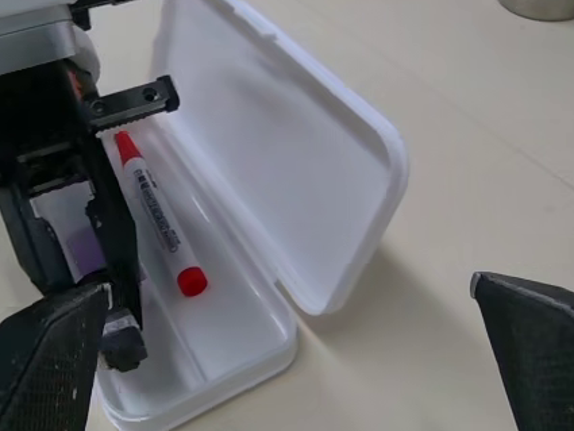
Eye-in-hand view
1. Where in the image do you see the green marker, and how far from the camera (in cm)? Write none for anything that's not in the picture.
none
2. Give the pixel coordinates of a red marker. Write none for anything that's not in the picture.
column 151, row 215
